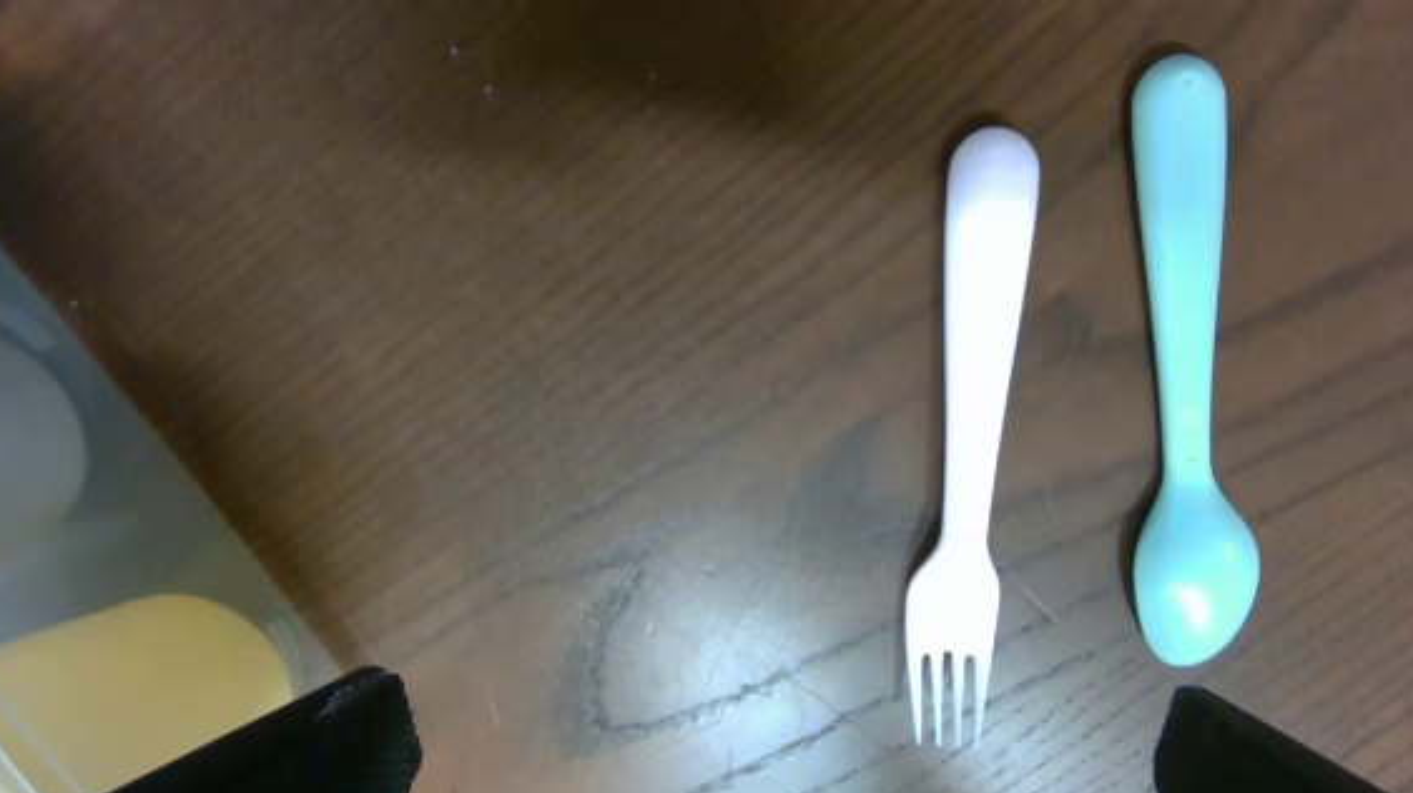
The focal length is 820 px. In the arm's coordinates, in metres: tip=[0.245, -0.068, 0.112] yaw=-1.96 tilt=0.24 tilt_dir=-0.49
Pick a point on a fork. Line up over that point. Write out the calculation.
Fork: at (949, 603)
Where the gripper would land: (765, 490)
Offset right in the image ≈ 0.049 m
Offset up in the image ≈ -0.030 m
Image right, in the arm's axes = (cos(yaw), sin(yaw)) = (cos(-1.96), sin(-1.96)) = (-0.379, -0.925)
Image up, in the arm's axes = (-sin(yaw), cos(yaw)) = (0.925, -0.379)
Move = offset right × image right + offset up × image up = 0.049 × (-0.379, -0.925) + (-0.030) × (0.925, -0.379) = (-0.046, -0.034) m
Goal = tip + move = (0.245, -0.068) + (-0.046, -0.034) = (0.199, -0.102) m
Length of the move = √((-0.046)² + (-0.034)²) = 0.057 m
Lined up before moving (within 0.02 m)? 0.057 ≥ 0.02, so no
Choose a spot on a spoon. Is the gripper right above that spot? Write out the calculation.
Spoon: at (1195, 565)
Where the gripper would land: (765, 490)
Offset right in the image ≈ 0.112 m
Offset up in the image ≈ -0.018 m
Image right, in the arm's axes = (cos(yaw), sin(yaw)) = (cos(-1.96), sin(-1.96)) = (-0.379, -0.925)
Image up, in the arm's axes = (-sin(yaw), cos(yaw)) = (0.925, -0.379)
Move = offset right × image right + offset up × image up = 0.112 × (-0.379, -0.925) + (-0.018) × (0.925, -0.379) = (-0.059, -0.097) m
Goal = tip + move = (0.245, -0.068) + (-0.059, -0.097) = (0.186, -0.165) m
Length of the move = √((-0.059)² + (-0.097)²) = 0.114 m
Lined up (within 0.02 m)? 0.114 ≥ 0.02, so no
